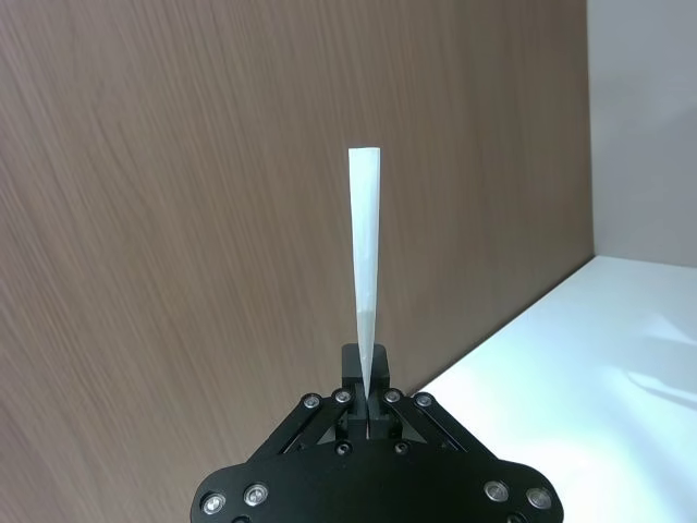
Prompt: What is the depth value of the white straw at pixel (365, 251)?
Response: About 146 millimetres from the camera.

Prompt: What is the depth value of the spot at pixel (661, 251)?
Response: About 662 millimetres from the camera.

Prompt: What is the depth value of the spot at pixel (367, 263)?
Response: About 148 millimetres from the camera.

Prompt: What is the depth value of the spot at pixel (371, 405)?
Response: About 154 millimetres from the camera.

Prompt: What is the depth value of the spot at pixel (253, 193)?
Response: About 359 millimetres from the camera.

Prompt: What is the depth value of the spot at pixel (552, 246)?
Response: About 661 millimetres from the camera.

Prompt: What's the distance to the spot at pixel (508, 161) from the camera position?
Response: Looks like 555 millimetres.

Prompt: What's the z-distance of the spot at pixel (650, 349) from the camera?
Response: The depth is 502 millimetres.

